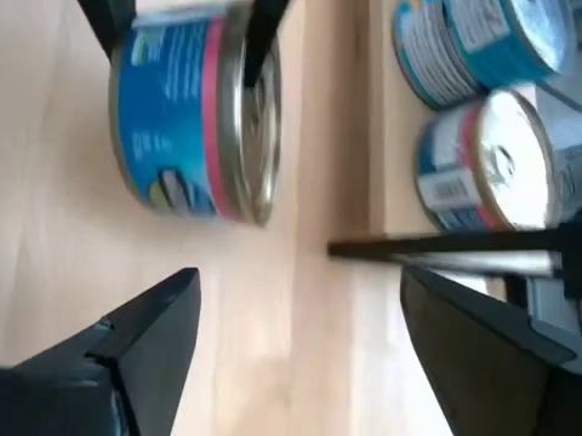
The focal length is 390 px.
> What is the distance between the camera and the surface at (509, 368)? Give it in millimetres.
Depth: 69 mm.
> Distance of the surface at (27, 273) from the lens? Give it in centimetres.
Maybe 15 cm.
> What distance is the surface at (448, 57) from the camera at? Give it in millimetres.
Its depth is about 223 mm.
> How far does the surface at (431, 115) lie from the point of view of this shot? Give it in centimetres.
Estimated at 26 cm.
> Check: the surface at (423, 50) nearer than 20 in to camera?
Yes
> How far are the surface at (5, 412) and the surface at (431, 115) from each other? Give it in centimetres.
I get 26 cm.
